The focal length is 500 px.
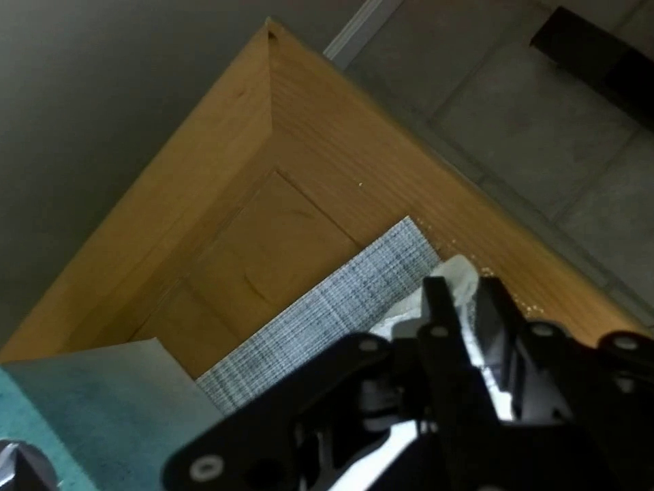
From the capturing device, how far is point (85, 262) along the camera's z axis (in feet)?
1.379

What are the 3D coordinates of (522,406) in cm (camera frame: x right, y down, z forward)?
(4.9, 4.0, 12.1)

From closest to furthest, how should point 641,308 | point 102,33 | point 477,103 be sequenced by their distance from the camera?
1. point 102,33
2. point 641,308
3. point 477,103

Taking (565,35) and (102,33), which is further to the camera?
(565,35)

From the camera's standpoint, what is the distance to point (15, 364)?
0.280 m

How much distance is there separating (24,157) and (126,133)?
14.0 cm

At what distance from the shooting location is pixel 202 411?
35.2 cm

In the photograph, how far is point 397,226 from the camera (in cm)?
34.4

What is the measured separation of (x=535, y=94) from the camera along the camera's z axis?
0.949m

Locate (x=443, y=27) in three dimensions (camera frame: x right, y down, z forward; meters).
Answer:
(0.238, -0.445, 1.008)

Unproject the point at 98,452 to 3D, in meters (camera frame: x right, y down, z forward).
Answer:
(-0.115, 0.105, 0.264)

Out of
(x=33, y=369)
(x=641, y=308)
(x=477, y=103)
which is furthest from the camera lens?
(x=477, y=103)

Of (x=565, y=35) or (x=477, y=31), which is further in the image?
(x=477, y=31)

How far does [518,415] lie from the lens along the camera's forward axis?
0.124 metres

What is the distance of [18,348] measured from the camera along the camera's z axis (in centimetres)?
43.8

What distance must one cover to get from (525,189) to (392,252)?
0.702 metres

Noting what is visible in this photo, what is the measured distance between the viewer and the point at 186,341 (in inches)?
15.32

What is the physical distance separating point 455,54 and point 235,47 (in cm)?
45.9

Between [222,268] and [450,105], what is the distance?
29.98 inches

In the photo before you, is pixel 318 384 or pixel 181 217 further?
pixel 181 217

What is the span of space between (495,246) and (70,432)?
0.266 meters

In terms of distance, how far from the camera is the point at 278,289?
370 millimetres

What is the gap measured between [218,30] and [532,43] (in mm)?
572
